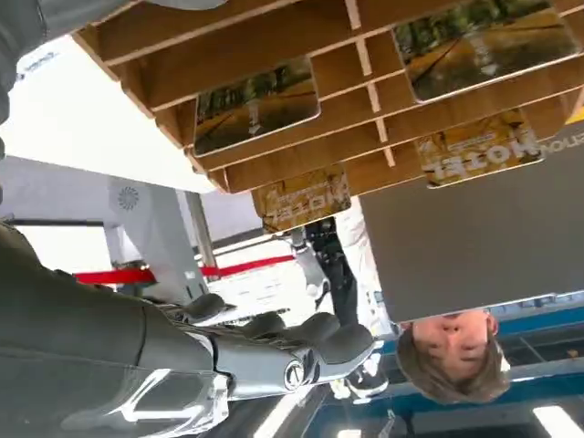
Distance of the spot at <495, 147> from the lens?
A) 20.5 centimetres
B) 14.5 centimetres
A
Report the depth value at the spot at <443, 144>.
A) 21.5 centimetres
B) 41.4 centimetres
A
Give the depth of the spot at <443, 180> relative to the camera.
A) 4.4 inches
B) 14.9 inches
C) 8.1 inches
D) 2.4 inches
C
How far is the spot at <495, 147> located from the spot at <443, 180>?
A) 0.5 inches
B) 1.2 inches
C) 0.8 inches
B
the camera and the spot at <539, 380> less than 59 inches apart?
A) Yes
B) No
B
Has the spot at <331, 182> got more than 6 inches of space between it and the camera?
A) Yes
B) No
A
